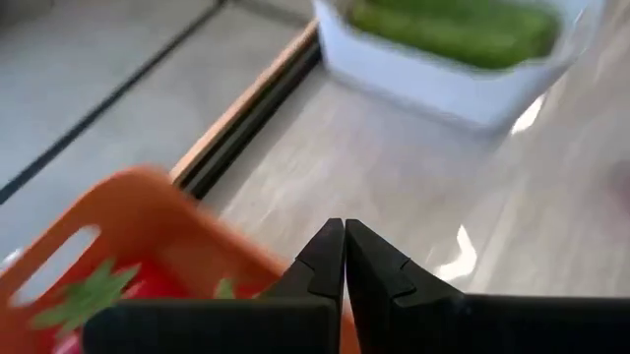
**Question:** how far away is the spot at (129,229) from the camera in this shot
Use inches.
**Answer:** 7.8 inches

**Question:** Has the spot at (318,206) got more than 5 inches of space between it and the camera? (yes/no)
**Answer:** yes

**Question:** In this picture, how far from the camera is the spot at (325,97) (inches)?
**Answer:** 11.5 inches

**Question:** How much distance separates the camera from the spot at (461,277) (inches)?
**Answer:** 8.3 inches

